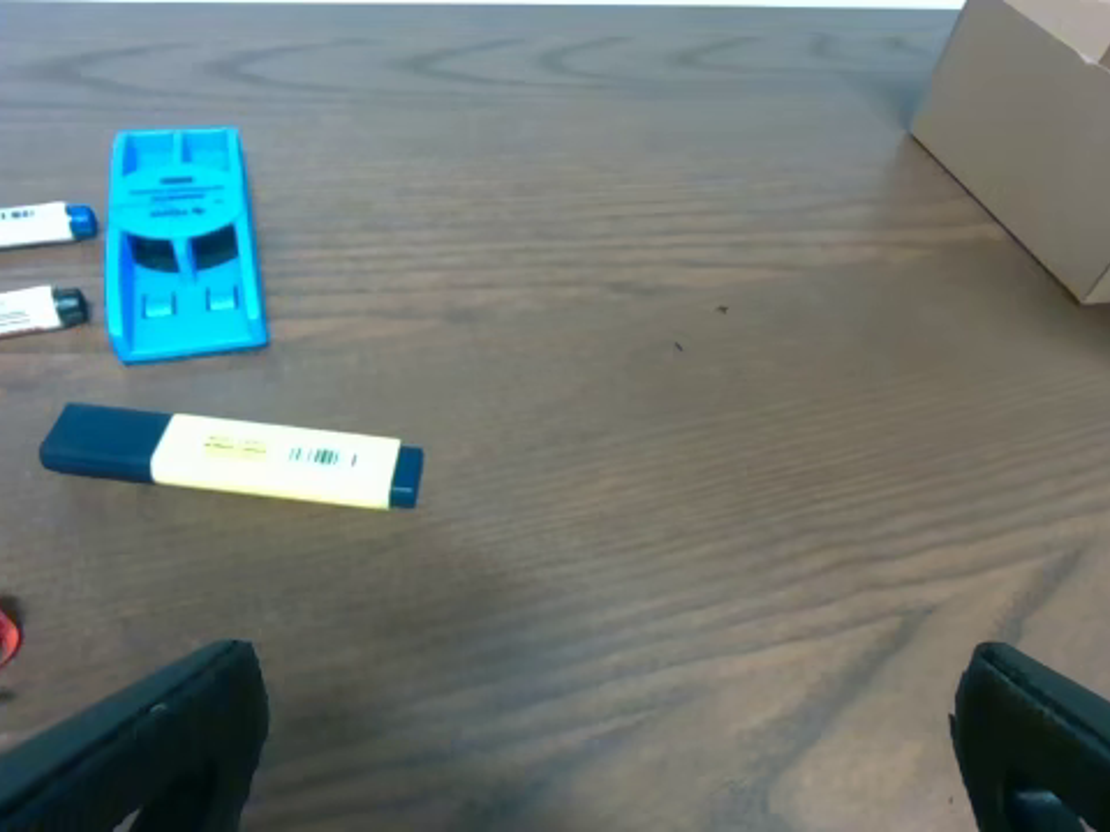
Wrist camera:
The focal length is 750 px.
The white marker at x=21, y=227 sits 30.6 cm from the camera.
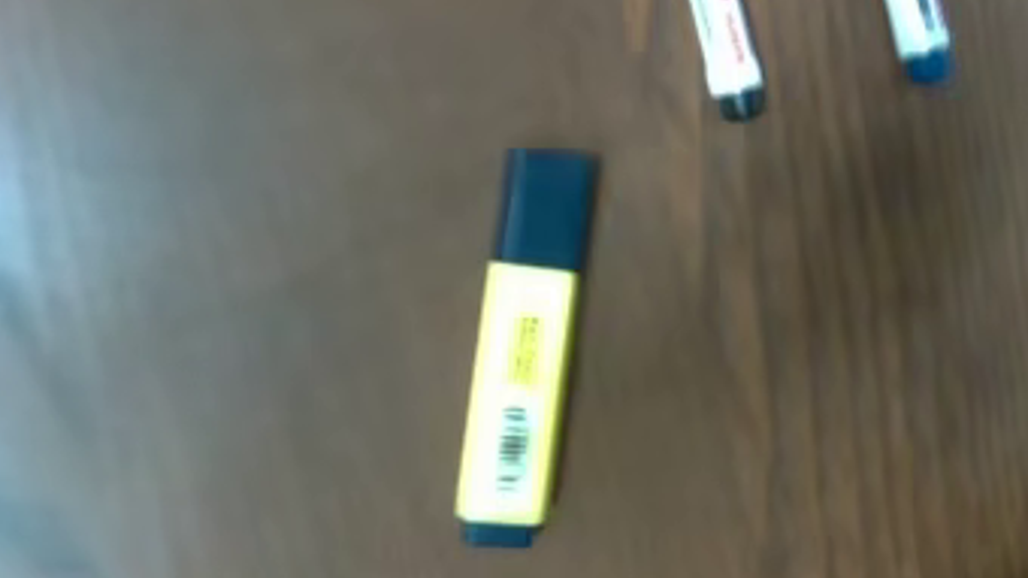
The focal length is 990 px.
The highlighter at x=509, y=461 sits 28.5 cm from the camera.
